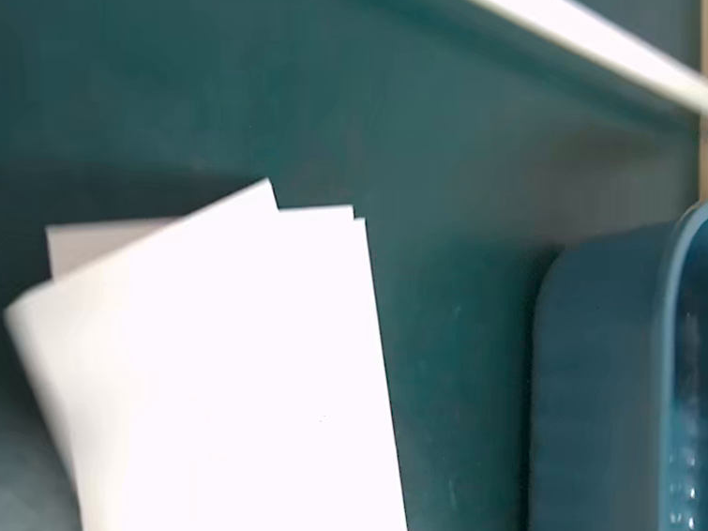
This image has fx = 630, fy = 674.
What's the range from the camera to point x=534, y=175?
Roughly 11.0 in.
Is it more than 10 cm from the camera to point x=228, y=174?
Yes.
